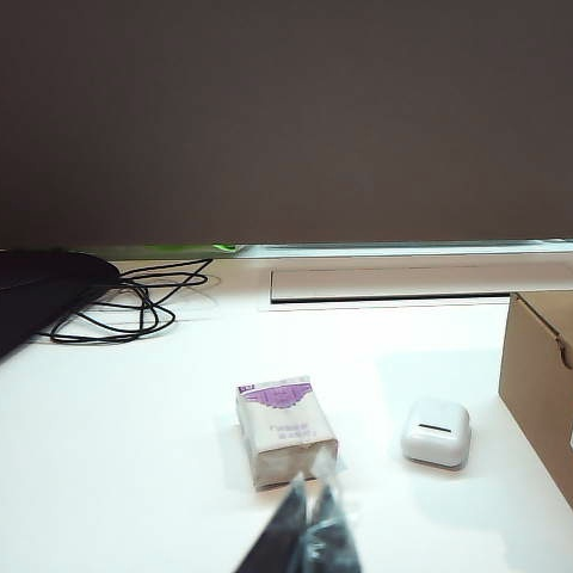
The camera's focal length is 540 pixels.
My fingers vs the purple-labelled block: how far apart, left to right?
[A] 1.6 inches to the right
[B] 1.6 inches to the left
-> B
Would the purple-labelled block remain out ahead of the end effector after it moves 10 inches forward?
[A] No
[B] Yes
-> A
